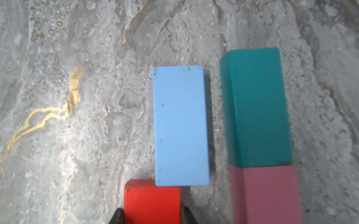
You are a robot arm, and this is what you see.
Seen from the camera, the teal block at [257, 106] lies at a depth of 0.10 m.
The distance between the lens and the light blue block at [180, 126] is 0.09 m.
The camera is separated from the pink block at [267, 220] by 0.09 m.
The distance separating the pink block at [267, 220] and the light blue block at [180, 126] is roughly 0.06 m.
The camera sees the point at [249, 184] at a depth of 0.09 m.
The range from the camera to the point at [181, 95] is 0.09 m.
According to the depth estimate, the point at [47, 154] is 0.09 m from the camera.
